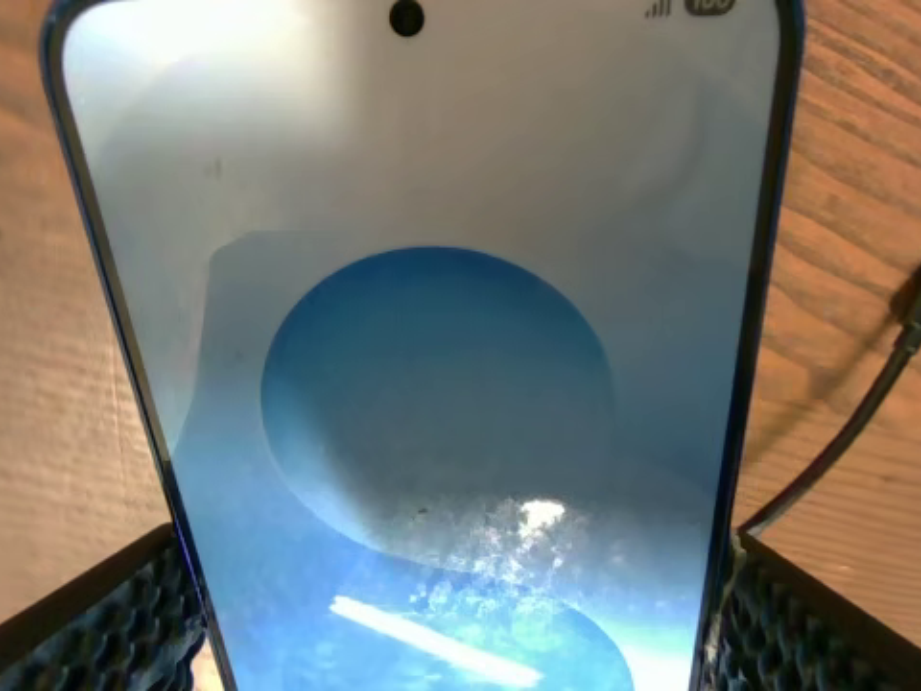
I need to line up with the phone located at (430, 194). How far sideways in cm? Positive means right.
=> -0.2
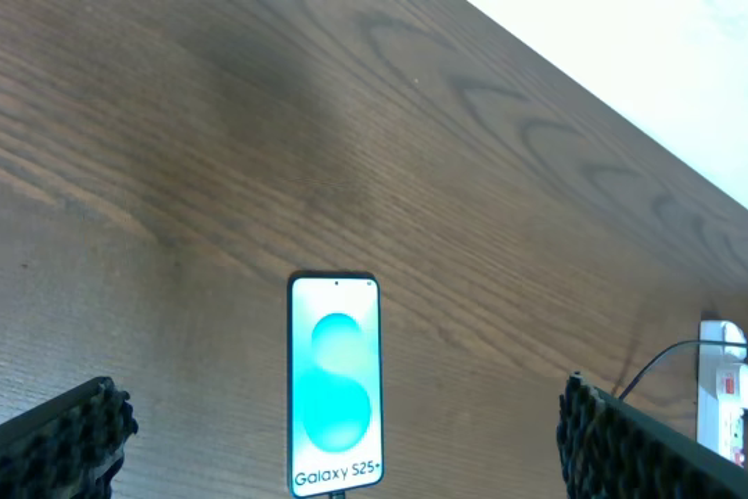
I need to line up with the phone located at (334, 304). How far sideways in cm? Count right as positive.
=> -1.1
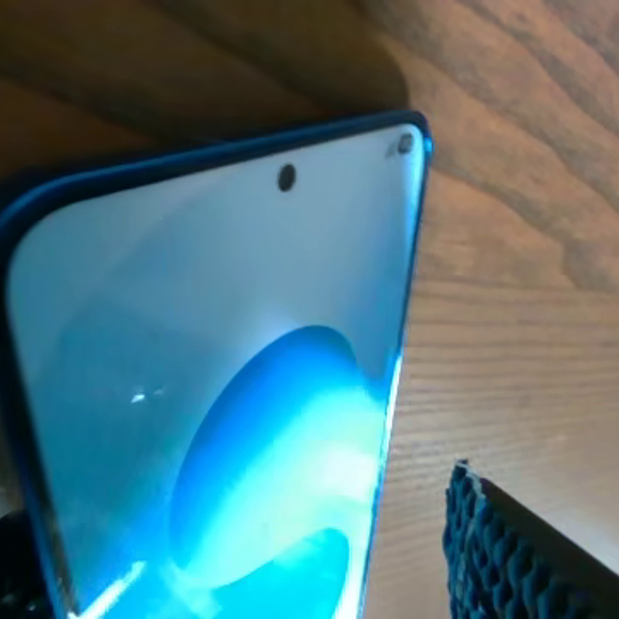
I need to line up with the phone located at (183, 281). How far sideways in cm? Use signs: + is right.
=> -1.1
